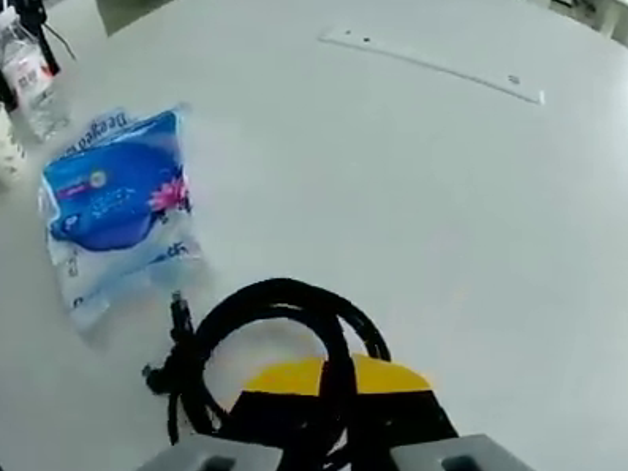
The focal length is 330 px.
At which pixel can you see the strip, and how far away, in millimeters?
(437, 65), 331 millimeters

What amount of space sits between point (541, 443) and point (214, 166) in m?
0.296

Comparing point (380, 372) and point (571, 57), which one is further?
point (571, 57)

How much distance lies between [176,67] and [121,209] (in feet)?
0.804

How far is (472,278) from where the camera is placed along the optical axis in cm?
19.0

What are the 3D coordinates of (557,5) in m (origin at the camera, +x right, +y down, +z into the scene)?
(3.312, -3.069, 2.793)

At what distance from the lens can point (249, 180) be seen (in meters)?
0.241

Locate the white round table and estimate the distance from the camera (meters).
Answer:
[521, 236], 0.203 meters

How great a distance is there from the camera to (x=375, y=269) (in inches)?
7.79

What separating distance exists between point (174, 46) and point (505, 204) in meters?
0.465

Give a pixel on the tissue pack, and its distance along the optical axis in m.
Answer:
(116,198), 0.216 m

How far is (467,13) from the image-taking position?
1.478ft

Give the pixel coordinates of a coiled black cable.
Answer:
(266, 345)

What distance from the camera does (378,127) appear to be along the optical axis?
0.885 feet

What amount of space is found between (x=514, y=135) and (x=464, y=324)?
7.82 inches

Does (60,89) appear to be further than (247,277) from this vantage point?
Yes

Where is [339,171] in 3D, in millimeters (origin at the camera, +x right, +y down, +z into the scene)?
(19, -47, 243)

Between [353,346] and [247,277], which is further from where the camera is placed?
[247,277]

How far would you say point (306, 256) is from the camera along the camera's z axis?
20.5 centimetres

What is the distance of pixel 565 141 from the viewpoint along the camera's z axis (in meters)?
0.258

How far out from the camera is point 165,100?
0.314 m
